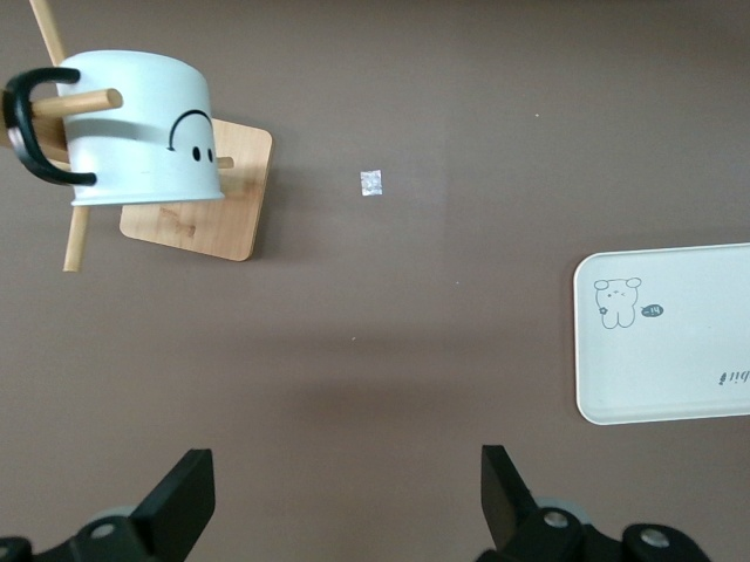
If the camera faces along -z, as in OpenGL, which would have the larger z coordinate, the mug at (147, 151) or the small pale scrap at (370, 178)?
=> The mug
If a robot wrongly reported which side of the mug at (147, 151) the small pale scrap at (370, 178) is on, what did it report, right or left?
=> Left
